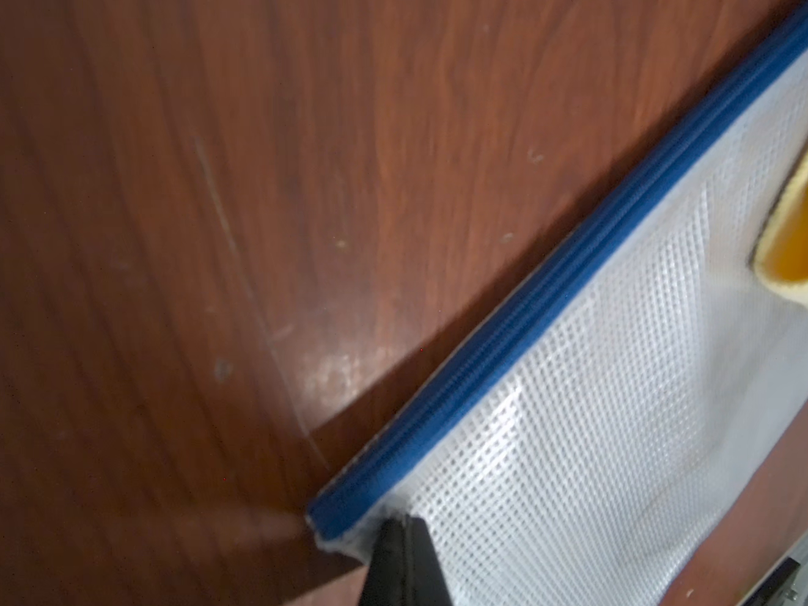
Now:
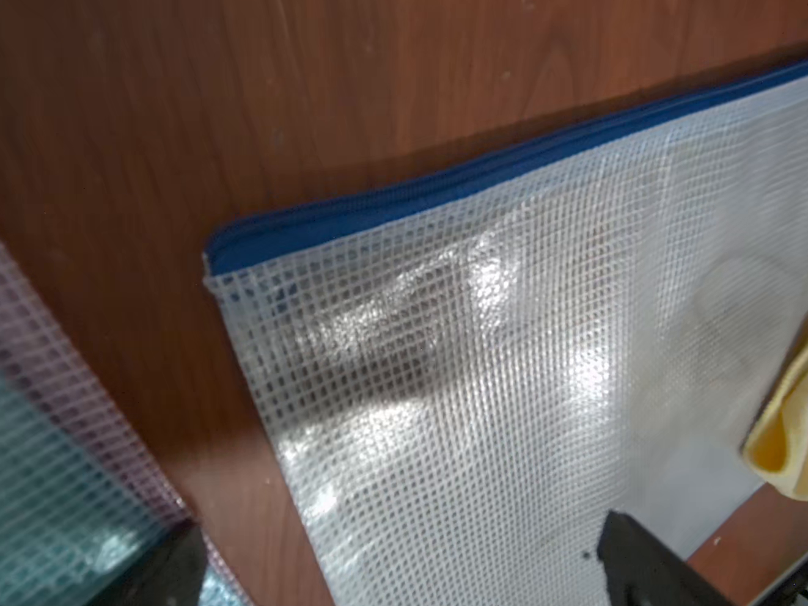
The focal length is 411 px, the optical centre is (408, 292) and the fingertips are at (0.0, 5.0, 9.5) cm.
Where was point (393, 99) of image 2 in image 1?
[371, 293]
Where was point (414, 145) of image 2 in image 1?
[398, 335]
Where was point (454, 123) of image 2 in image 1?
[446, 301]
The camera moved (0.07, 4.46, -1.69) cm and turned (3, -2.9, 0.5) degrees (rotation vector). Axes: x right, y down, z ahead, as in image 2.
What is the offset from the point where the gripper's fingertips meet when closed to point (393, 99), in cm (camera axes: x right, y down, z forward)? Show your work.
In image 1: (371, 293)
Lens distortion: small
Corrected for the turn = (371, 293) rotated by (-3, 2.9, -0.5) degrees = (392, 315)
Shift in y = 315 − 99 = 216 px
Pixels from centre = 315 − 292 = 23 px
Depth = (focal length × move down − pixels from centre × move ahead) / shift = (411 × 4.46 − 23 × (-1.69)) / 216 = (1833.06 − (-38.87)) / 216 = 1871.93 / 216 = 8.7 cm
Right of the camera ≈ -0.3 cm
Down from the camera ≈ -3.8 cm
Offset = (right, down, depth) − fingertips = (-0.3, -3.8, 8.7) − (0.0, 5.0, 9.5) = (-0.3, -8.8, -0.8) cm
Is that point where the fingertips would close? no
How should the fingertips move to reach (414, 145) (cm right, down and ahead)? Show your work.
In image 1: (398, 335)
Lens distortion: small
Corrected for the turn = (398, 335) rotated by (-3, 2.9, -0.5) degrees = (419, 357)
Shift in y = 357 − 145 = 212 px
Pixels from centre = 357 − 292 = 65 px
Depth = (focal length × move down − pixels from centre × move ahead) / shift = (411 × 4.46 − 65 × (-1.69)) / 212 = (1833.06 − (-109.85)) / 212 = 1942.91 / 212 = 9.2 cm
Right of the camera ≈ 0.1 cm
Down from the camera ≈ -3.1 cm
Offset = (right, down, depth) − fingertips = (0.1, -3.1, 9.2) − (0.0, 5.0, 9.5) = (0.1, -8.1, -0.3) cm
Is that point where the fingertips would close? no
